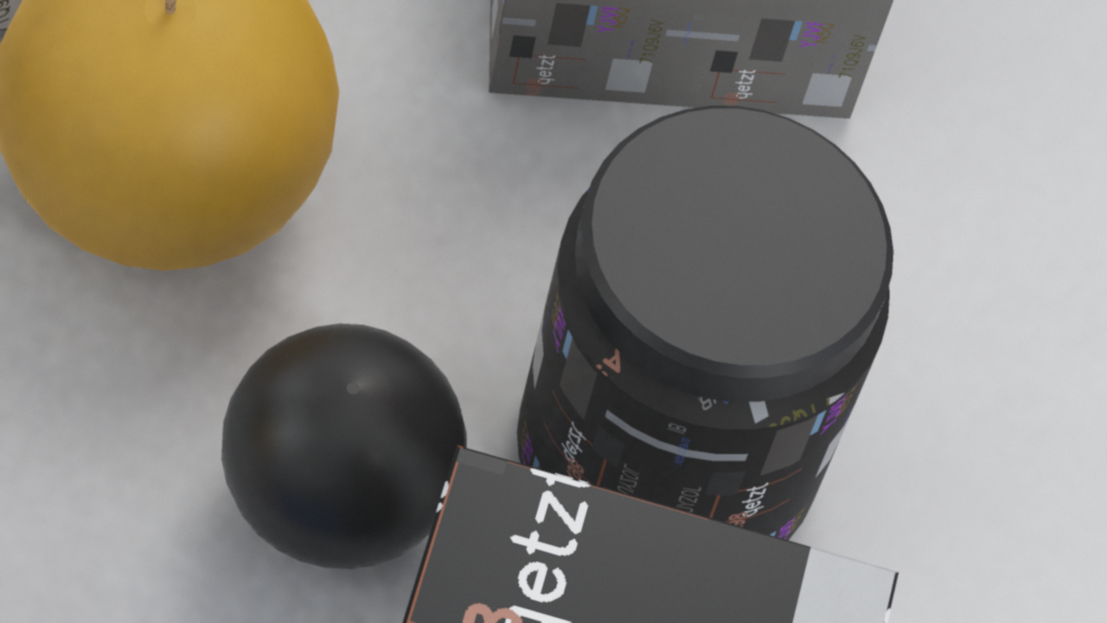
> What depth does the camera see the jar at 711,318 at?
around 72.1 centimeters
> Guess how far the ball at 342,445 is from the lens.
around 75.3 centimeters
> Please give distance of the ball at 342,445 from the jar at 711,318.
around 9.2 centimeters
> Calculate the distance from the spot at pixel 1046,597 to the spot at pixel 415,49.
around 21.3 centimeters
> What's the depth of the spot at pixel 651,493 in this frame?
around 76.2 centimeters
> Estimate the camera's range to the spot at pixel 690,179.
around 73.7 centimeters
